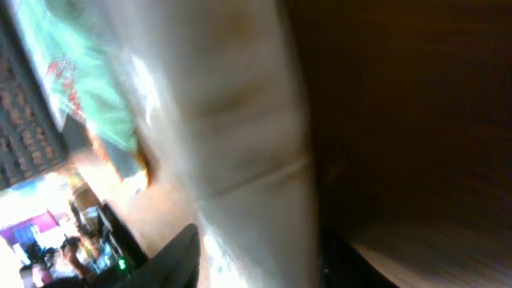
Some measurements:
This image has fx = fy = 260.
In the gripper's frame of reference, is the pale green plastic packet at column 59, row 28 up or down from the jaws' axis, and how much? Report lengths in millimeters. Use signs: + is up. 70
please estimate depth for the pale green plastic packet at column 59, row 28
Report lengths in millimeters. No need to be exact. 142
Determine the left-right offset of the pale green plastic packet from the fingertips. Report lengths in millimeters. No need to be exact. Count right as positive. -108
